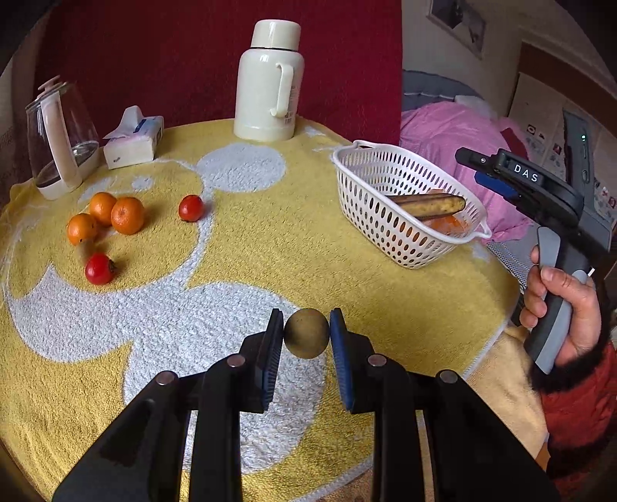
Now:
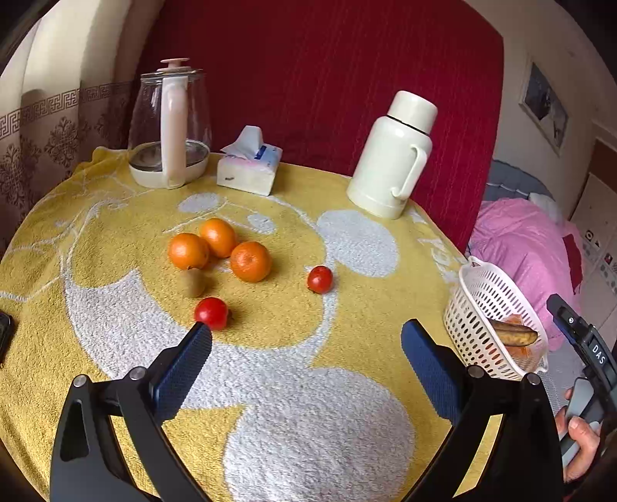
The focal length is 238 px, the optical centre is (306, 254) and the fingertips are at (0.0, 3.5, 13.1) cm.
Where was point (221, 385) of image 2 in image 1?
[114, 329]
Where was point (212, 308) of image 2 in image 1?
[96, 264]
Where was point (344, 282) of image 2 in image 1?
[221, 204]
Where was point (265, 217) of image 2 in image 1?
[146, 177]
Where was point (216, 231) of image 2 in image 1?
[100, 203]
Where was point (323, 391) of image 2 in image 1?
[201, 309]
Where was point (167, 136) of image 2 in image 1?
[51, 147]
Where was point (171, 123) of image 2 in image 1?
[51, 135]
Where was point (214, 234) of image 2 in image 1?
[99, 206]
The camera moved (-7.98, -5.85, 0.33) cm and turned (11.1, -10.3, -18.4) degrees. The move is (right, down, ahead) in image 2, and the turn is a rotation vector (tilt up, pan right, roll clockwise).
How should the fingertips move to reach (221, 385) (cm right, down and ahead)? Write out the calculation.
Match in image 1: (114, 329)
Lens distortion: too large to triangulate
Depth ≈ 15.0 cm
Right of the camera ≈ -6.3 cm
Down from the camera ≈ 9.8 cm
Offset = (right, down, depth) − fingertips = (-6.3, 9.8, 15.0) − (0.0, 3.5, 13.1) = (-6.3, 6.3, 1.9) cm
Would closing now pinch that exact spot? no
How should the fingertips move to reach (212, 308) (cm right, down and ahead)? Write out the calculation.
Match in image 1: (96, 264)
Lens distortion: too large to triangulate
Depth ≈ 17.4 cm
Right of the camera ≈ -7.4 cm
Down from the camera ≈ 4.2 cm
Offset = (right, down, depth) − fingertips = (-7.4, 4.2, 17.4) − (0.0, 3.5, 13.1) = (-7.4, 0.7, 4.3) cm
Would closing now pinch that exact spot? no
